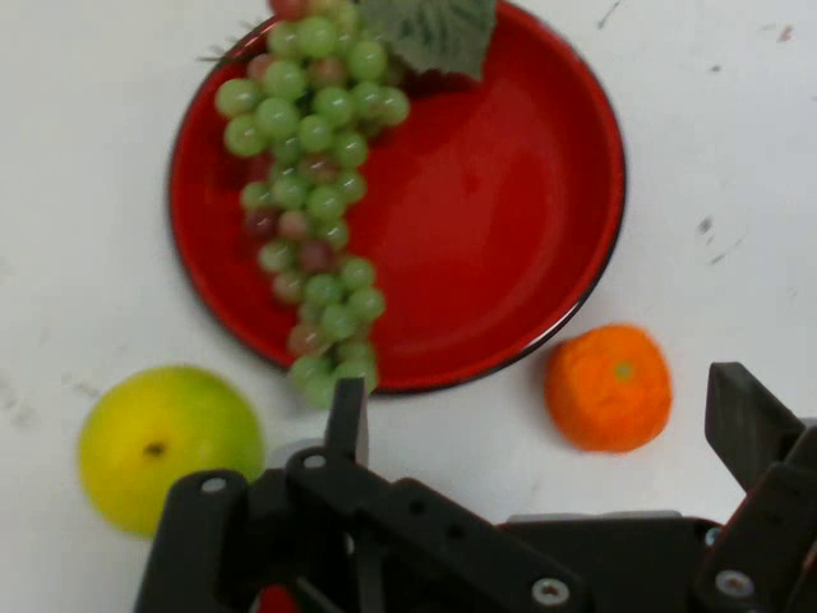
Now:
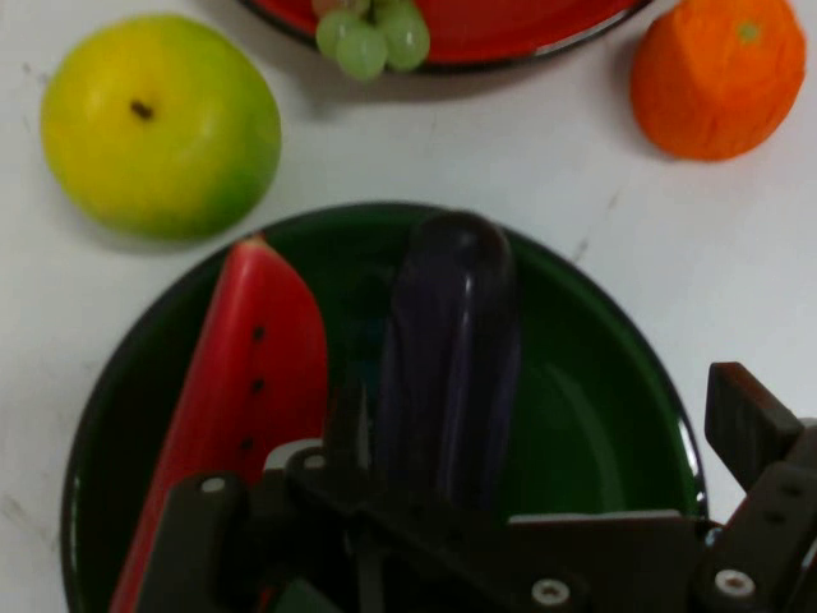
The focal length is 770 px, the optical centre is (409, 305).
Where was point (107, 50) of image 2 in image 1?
[128, 407]
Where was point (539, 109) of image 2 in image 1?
[475, 408]
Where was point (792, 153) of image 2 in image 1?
[682, 444]
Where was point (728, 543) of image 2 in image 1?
on the gripper
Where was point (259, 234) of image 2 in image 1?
hidden
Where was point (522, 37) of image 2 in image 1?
[455, 359]
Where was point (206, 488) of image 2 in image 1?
on the gripper
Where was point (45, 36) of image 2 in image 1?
[82, 358]
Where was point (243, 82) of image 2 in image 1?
[232, 422]
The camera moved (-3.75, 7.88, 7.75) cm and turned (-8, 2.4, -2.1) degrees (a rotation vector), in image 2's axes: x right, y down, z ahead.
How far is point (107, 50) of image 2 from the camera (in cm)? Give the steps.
Same point in image 1: (128, 407)
Lens distortion: small
Without the rotation = (128, 407) rotated by (8, -2.4, 2.1) degrees = (92, 289)
Shift in y = 289 - 50 = 239 px
Pixels from centre = 289 - 305 = -16 px
Depth = (focal length * move down - pixels from centre * move ahead) / shift = (770 * 7.88 - (-16) * 7.75) / 239 = (6067.6 - (-124)) / 239 = 6191.6 / 239 = 25.9 cm
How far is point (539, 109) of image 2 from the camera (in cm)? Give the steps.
Same point in image 1: (475, 408)
Lens distortion: small
Without the rotation = (475, 408) rotated by (8, -2.4, 2.1) degrees = (440, 301)
Shift in y = 301 - 109 = 192 px
Pixels from centre = 301 - 305 = -4 px
Depth = (focal length * move down - pixels from centre * move ahead) / shift = (770 * 7.88 - (-4) * 7.75) / 192 = (6067.6 - (-31)) / 192 = 6098.6 / 192 = 31.8 cm
